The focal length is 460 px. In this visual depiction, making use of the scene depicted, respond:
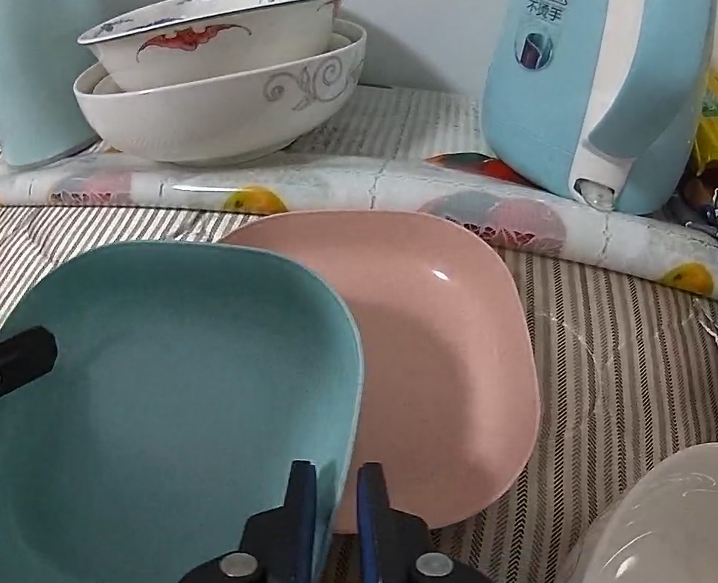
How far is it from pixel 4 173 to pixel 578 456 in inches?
18.06

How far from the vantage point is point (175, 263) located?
0.16 meters

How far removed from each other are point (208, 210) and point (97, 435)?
6.15 inches

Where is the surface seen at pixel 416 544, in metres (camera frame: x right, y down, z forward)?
(0.012, 0.049, 0.079)

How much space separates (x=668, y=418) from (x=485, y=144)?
8.53 inches

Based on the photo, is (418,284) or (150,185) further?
(150,185)

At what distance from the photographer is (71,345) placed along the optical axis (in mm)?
159

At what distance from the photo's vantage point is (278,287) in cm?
15.3

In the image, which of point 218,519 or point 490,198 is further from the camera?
point 490,198

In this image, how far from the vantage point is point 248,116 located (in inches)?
8.81

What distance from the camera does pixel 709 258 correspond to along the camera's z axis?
205mm

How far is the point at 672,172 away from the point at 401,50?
0.23 metres

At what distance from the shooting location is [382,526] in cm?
8.5

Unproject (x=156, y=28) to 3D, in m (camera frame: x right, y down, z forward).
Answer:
(-0.098, -0.137, 0.188)

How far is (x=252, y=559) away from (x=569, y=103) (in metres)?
0.25

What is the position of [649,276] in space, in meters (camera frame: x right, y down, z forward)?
(0.162, -0.014, 0.220)

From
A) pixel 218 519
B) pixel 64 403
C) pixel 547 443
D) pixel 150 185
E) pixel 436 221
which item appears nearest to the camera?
pixel 218 519

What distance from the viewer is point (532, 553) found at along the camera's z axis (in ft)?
0.47

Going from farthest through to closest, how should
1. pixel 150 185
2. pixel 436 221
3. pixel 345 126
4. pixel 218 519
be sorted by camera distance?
pixel 345 126 > pixel 150 185 > pixel 436 221 > pixel 218 519

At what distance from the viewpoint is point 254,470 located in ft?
0.44

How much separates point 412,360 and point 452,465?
0.05 metres

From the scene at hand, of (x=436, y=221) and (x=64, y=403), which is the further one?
(x=436, y=221)

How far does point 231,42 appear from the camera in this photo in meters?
0.21
